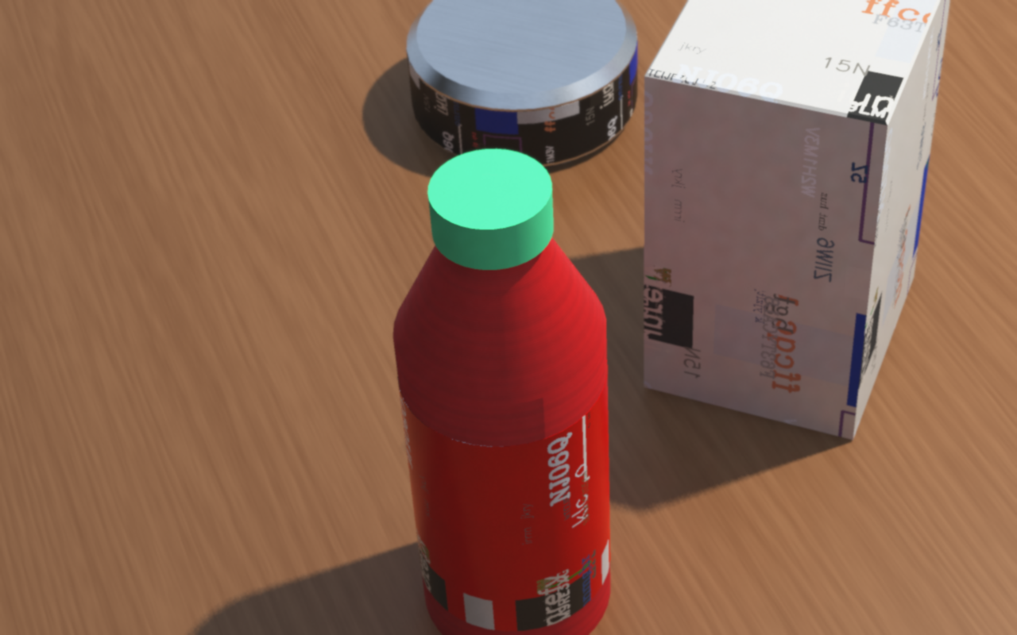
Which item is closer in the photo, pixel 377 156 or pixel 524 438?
pixel 524 438

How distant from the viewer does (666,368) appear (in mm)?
629

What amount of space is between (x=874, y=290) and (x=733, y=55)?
0.277 feet

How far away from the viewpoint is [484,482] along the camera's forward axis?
0.511 m

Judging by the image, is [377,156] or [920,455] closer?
[920,455]

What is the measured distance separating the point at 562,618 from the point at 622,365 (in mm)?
118

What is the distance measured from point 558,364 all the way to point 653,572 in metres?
0.118

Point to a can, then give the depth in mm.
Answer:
(523, 75), 705 mm

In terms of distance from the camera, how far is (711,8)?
573 millimetres

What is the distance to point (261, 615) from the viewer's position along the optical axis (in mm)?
581

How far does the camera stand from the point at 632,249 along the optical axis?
0.688 m

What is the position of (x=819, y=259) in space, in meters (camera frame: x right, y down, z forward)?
(0.090, -0.017, 0.573)

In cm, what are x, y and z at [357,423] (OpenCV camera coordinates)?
(-4.8, 3.4, 63.5)

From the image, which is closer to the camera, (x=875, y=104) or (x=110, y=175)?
(x=875, y=104)

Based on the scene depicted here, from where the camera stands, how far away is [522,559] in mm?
532

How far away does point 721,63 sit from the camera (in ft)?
1.817

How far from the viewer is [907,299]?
0.664m
